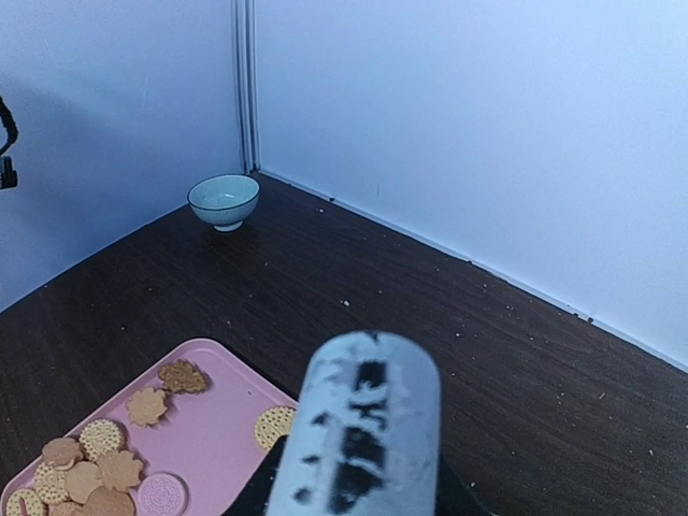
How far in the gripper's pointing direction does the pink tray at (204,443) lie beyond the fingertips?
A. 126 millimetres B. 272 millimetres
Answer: A.
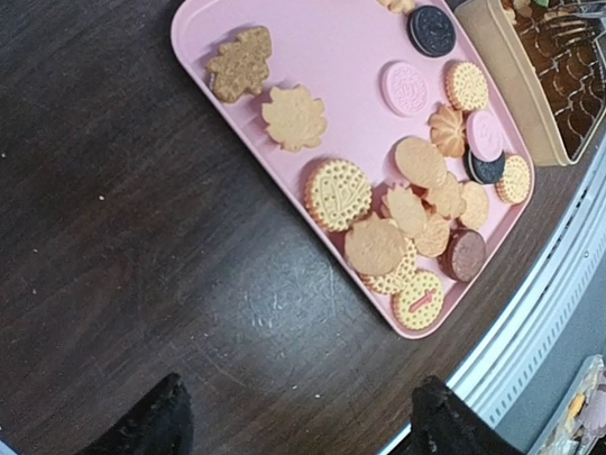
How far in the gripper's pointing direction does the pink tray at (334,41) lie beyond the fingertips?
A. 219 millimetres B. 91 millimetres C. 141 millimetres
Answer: A.
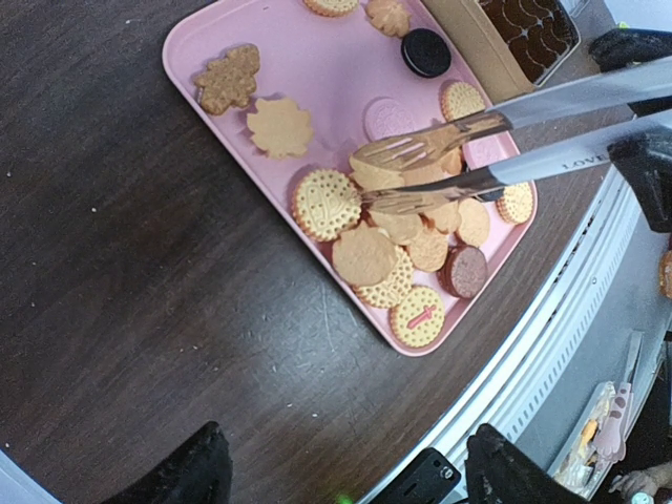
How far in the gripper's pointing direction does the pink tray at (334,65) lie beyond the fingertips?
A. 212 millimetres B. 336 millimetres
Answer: A.
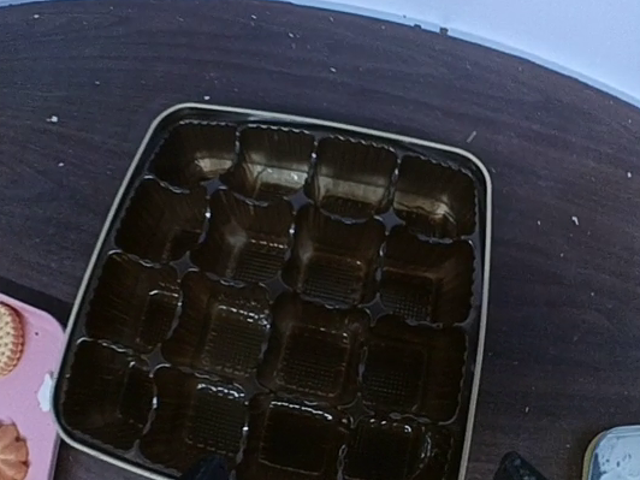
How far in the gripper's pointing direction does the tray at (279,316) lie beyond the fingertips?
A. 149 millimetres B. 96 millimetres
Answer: B.
